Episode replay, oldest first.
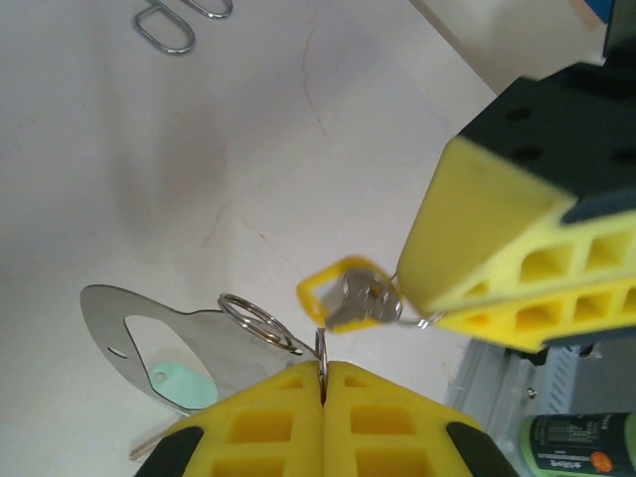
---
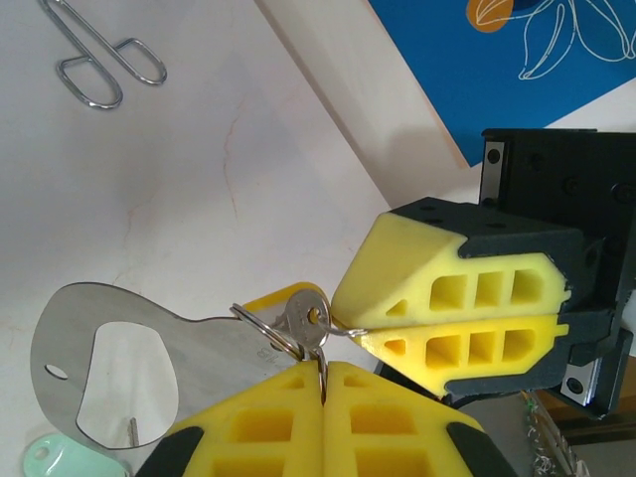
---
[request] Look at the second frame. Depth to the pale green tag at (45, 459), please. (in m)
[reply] The camera sees the pale green tag at (45, 459) at a depth of 0.194 m.
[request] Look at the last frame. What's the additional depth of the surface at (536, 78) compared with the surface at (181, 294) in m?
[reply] The distance from the camera to the surface at (536, 78) exceeds that to the surface at (181, 294) by 0.271 m.
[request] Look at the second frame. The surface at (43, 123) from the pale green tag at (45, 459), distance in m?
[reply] Between the surface at (43, 123) and the pale green tag at (45, 459), the distance is 0.210 m.
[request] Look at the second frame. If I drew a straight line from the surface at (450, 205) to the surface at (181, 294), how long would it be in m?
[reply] The surface at (181, 294) lies at a distance from the surface at (450, 205) of about 0.223 m.
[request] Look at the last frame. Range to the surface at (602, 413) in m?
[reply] The surface at (602, 413) is at a depth of 0.138 m.
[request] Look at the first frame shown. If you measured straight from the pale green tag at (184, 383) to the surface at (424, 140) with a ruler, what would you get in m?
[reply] The vector from the pale green tag at (184, 383) to the surface at (424, 140) has a length of 0.342 m.
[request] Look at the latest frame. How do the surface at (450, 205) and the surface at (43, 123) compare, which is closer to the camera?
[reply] Measured from the camera, the closer of the surface at (450, 205) and the surface at (43, 123) is the surface at (450, 205).
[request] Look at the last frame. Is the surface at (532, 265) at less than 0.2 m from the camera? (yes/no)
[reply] yes
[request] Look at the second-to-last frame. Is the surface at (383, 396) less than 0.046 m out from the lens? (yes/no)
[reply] no
